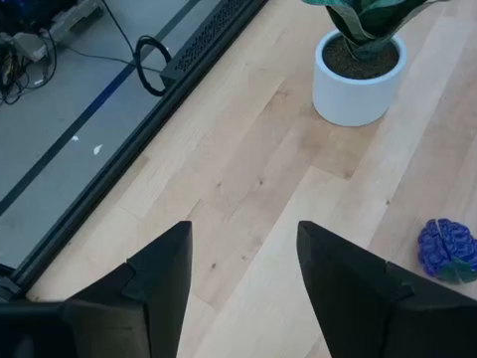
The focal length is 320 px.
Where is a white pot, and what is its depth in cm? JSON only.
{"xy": [351, 100], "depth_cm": 35.6}
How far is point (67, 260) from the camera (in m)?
0.392
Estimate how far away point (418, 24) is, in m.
0.447
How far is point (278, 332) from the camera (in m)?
0.307
